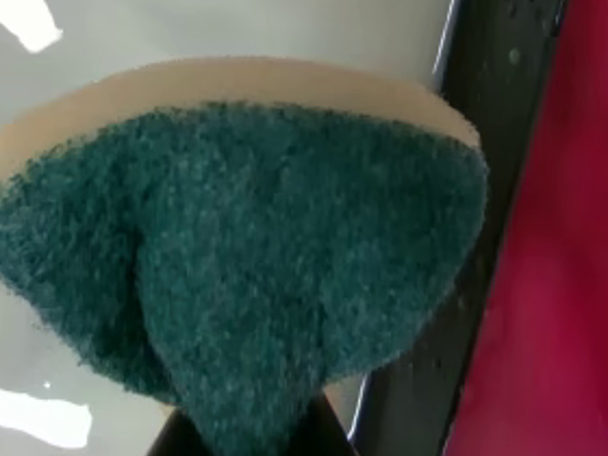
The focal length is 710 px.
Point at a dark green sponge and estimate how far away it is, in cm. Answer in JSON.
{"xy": [229, 239], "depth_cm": 7.5}
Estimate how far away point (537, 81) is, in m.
0.124
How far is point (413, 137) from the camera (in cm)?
7.8
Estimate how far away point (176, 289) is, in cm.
7.7
